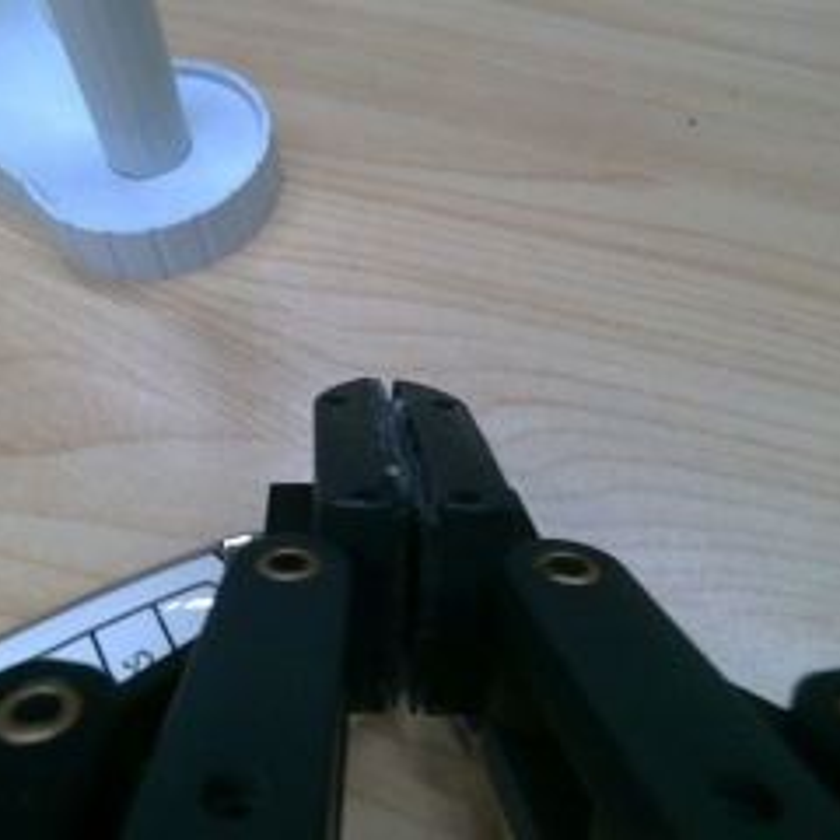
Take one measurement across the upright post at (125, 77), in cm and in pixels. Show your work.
True size ≈ 2.0 cm
Edge pixels: (80, 97), (171, 59)
Size in pixels = √((171 − 80)² + (97 − 59)²) = 99 px
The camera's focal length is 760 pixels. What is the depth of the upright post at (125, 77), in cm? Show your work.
Depth = focal length × true size ÷ size in pixels = 760 × 2.0 ÷ 99 = 15.4 cm
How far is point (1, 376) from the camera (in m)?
0.162
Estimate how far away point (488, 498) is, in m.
0.080
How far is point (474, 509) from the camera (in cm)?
7.8
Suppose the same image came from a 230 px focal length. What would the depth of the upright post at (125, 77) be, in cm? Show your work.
Depth = focal length × true size ÷ size in pixels = 230 × 2.0 ÷ 99 = 4.6 cm
